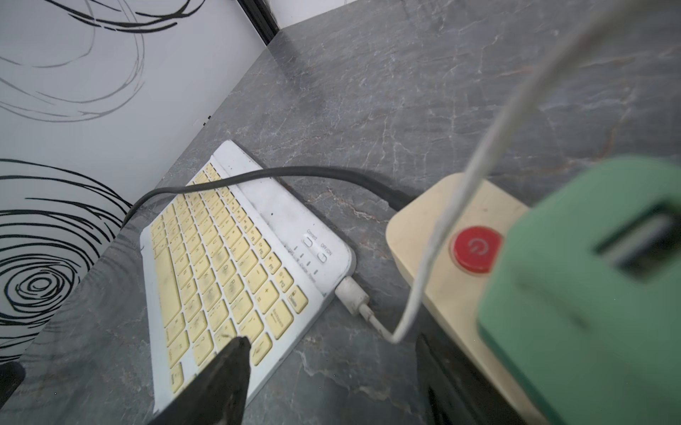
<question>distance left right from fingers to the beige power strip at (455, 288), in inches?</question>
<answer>Right: 1.6 inches.</answer>
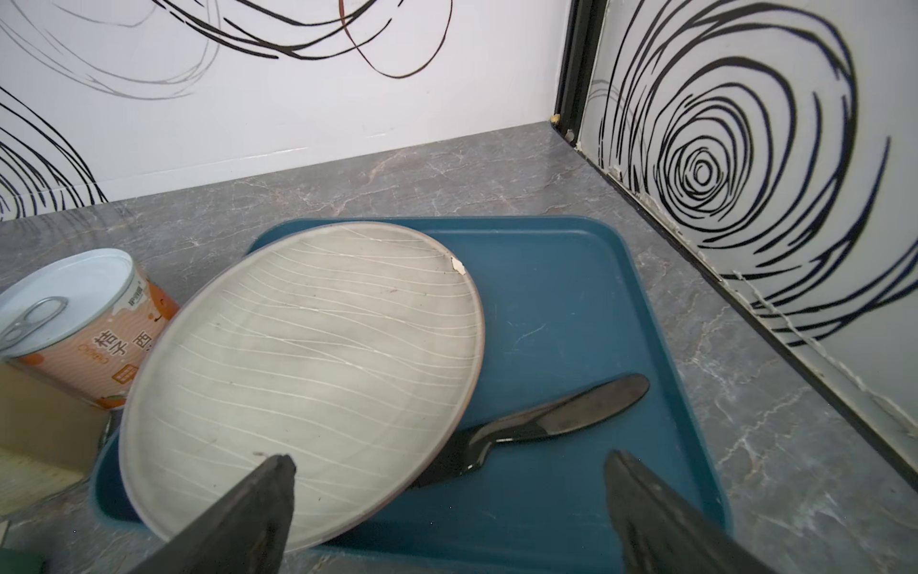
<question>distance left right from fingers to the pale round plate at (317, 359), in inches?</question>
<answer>Left: 3.3 inches.</answer>
